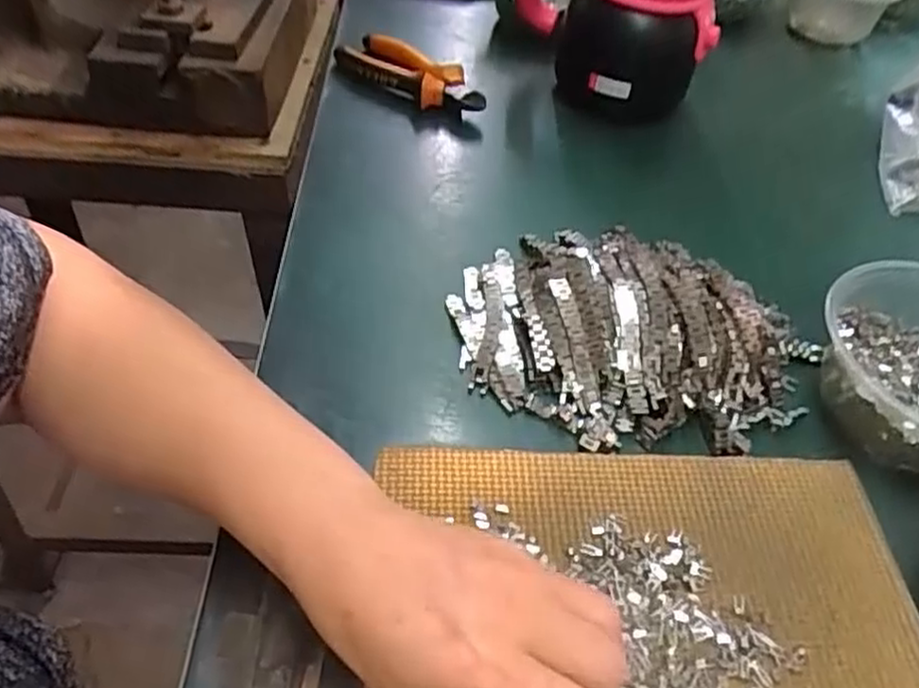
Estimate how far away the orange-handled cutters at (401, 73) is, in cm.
64.6
